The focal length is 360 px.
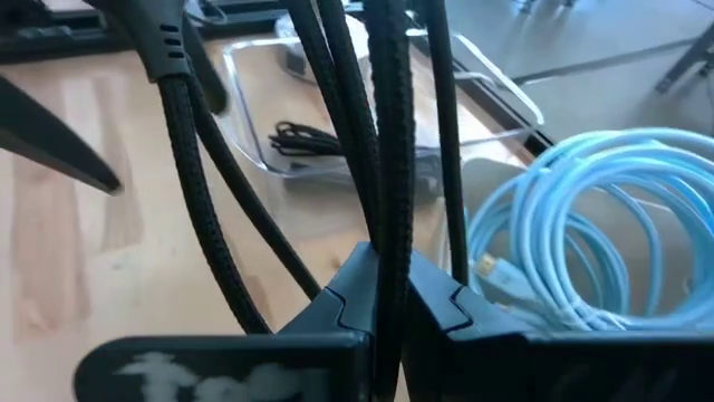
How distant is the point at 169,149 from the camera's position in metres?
0.351

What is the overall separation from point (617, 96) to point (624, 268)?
2510mm

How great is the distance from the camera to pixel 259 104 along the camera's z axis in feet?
1.346

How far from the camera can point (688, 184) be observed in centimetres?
23.1

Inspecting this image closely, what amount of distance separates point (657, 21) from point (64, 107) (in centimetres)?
412.8

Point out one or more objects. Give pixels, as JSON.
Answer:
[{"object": "black HDMI cable", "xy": [384, 145]}]

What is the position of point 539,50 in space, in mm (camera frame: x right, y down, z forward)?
(1263, -1021, 2477)

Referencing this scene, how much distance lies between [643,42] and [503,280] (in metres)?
3.512

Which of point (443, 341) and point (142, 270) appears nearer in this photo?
point (443, 341)

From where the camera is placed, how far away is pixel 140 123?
1.204 ft

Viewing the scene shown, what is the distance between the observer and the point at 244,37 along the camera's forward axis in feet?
1.609

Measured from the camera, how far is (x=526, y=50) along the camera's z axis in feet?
8.047

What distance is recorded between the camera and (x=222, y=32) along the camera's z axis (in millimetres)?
482

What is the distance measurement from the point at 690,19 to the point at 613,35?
96.8cm

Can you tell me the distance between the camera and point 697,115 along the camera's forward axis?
2.197 meters

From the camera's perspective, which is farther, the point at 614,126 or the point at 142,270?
the point at 614,126

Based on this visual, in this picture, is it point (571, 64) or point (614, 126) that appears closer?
point (614, 126)

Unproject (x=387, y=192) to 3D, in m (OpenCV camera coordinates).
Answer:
(0.006, -0.001, 0.070)
